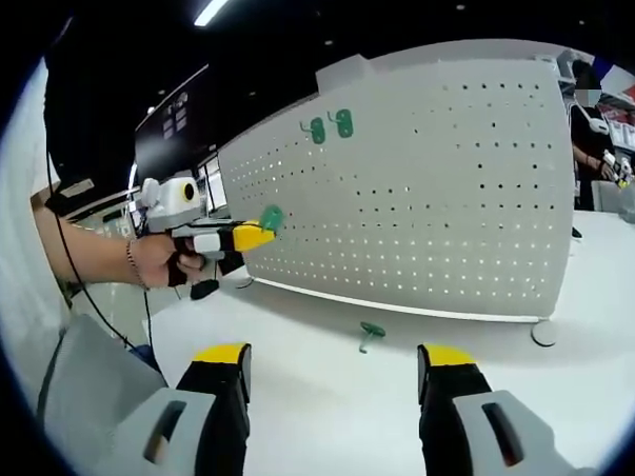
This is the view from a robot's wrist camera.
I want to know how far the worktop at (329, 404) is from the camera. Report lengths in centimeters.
Roughly 20.7 centimeters.

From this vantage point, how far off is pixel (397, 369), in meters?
That's 0.235 meters.

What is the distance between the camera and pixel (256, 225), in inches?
It's roughly 10.2 inches from the lens.

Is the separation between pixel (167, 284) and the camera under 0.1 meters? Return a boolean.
false

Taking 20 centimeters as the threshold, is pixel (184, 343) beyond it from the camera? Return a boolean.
true

